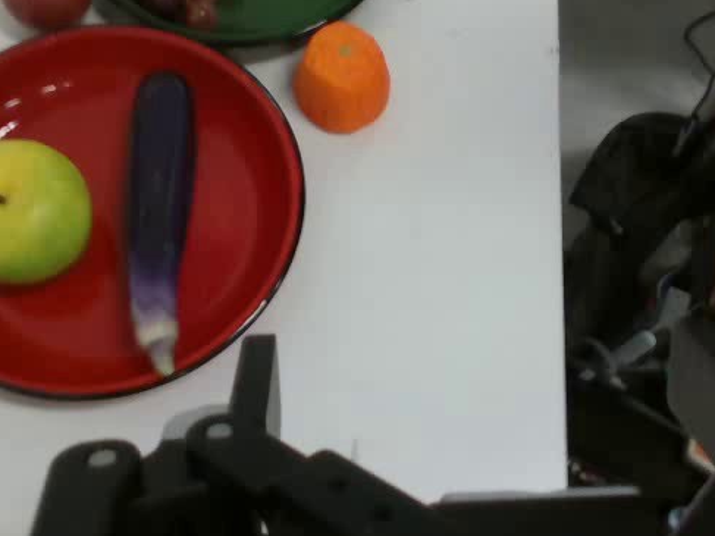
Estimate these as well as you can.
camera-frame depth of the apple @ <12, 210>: 480 millimeters.
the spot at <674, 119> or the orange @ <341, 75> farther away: The spot at <674, 119>.
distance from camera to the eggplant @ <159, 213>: 515 millimeters.
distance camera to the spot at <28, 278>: 499 millimeters.
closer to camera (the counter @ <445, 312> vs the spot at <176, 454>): The spot at <176, 454>.
